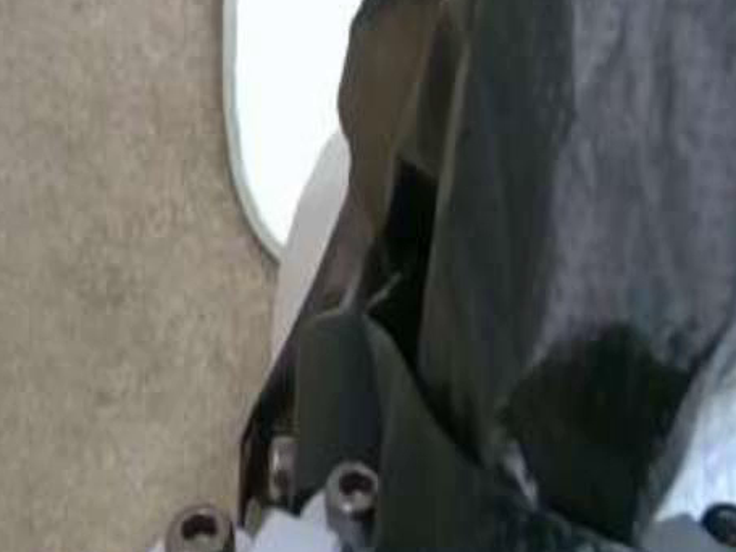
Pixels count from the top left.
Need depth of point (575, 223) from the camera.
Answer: About 7.3cm.
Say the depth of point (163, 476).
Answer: About 39.8cm.
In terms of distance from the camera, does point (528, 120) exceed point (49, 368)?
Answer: No.
